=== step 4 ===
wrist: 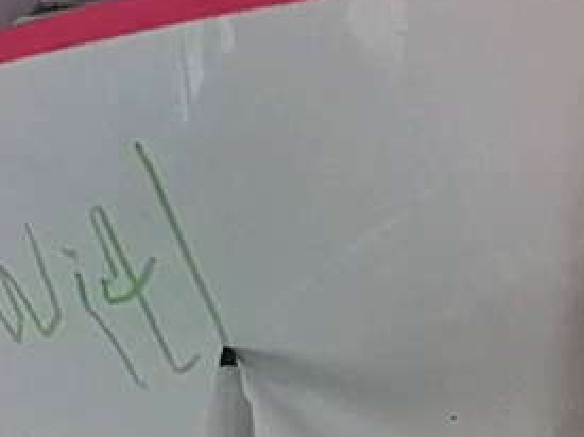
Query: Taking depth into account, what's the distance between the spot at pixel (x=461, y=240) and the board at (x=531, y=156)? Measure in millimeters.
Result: 18 mm
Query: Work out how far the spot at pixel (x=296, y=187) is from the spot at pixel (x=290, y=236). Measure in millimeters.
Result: 9 mm
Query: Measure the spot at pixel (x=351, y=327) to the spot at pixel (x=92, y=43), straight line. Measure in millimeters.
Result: 64 mm
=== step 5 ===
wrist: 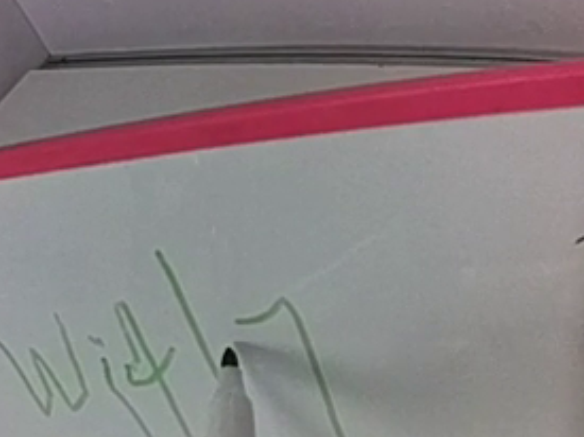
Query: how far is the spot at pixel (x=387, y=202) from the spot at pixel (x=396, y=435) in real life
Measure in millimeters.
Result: 50 mm
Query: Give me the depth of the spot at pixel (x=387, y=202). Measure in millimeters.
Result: 115 mm
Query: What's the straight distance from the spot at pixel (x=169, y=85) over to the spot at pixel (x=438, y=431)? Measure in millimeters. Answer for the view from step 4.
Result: 78 mm
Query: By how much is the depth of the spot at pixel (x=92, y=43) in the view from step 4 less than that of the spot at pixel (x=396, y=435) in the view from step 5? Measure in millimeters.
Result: 23 mm
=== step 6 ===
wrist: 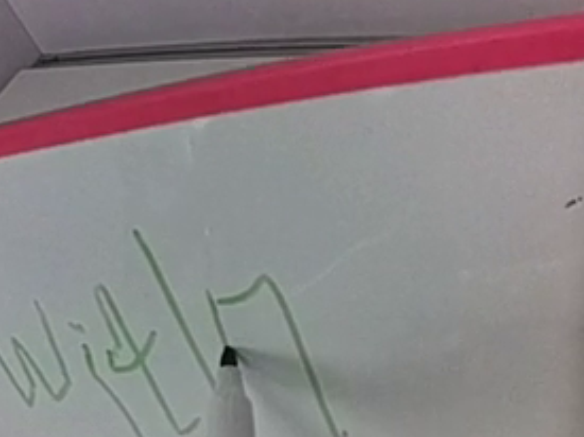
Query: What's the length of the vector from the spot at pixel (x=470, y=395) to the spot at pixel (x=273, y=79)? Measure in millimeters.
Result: 64 mm
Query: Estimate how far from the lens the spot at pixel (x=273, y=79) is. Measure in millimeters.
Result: 109 mm
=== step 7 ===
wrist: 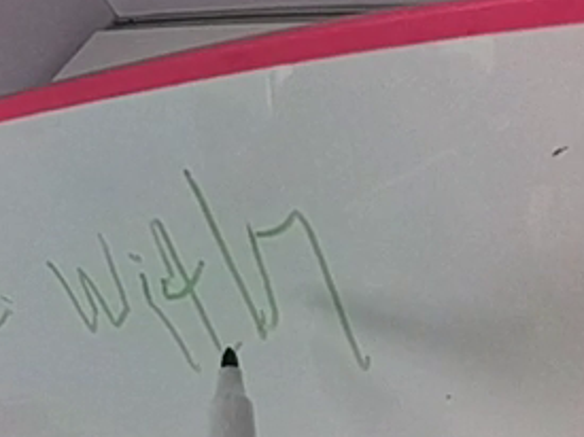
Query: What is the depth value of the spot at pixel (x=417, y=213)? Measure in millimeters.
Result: 133 mm
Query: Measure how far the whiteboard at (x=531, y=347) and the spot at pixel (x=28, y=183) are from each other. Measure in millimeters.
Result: 123 mm
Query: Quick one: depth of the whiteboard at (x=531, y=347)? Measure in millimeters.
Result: 136 mm
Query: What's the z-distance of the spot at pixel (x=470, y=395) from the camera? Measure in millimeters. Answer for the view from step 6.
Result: 124 mm
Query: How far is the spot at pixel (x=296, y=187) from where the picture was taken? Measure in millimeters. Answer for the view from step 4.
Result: 114 mm
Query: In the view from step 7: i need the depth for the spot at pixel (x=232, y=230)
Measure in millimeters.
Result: 154 mm
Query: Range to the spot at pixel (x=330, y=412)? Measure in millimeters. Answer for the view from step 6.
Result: 136 mm
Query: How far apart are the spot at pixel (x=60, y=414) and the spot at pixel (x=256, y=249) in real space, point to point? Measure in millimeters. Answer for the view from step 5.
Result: 79 mm
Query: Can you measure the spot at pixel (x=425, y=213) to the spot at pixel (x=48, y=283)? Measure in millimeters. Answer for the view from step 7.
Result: 111 mm
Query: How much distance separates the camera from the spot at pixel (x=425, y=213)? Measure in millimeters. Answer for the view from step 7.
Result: 132 mm
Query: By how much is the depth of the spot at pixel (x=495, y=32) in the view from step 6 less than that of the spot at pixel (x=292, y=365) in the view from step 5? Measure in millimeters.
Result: 41 mm
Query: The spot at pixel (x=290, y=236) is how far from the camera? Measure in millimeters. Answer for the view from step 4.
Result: 119 mm
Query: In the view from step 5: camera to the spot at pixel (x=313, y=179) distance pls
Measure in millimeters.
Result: 117 mm
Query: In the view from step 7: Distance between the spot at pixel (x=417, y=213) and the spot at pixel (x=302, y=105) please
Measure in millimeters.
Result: 29 mm
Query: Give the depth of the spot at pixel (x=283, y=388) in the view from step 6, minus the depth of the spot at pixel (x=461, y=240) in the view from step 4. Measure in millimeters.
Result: 28 mm
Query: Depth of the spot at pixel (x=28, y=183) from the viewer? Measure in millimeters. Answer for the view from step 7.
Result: 174 mm
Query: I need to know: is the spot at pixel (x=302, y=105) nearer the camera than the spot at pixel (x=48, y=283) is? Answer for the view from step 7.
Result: Yes
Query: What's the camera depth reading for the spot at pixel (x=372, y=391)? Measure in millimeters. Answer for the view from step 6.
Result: 130 mm
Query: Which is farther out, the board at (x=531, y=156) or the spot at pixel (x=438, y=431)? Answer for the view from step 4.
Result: The spot at pixel (x=438, y=431)
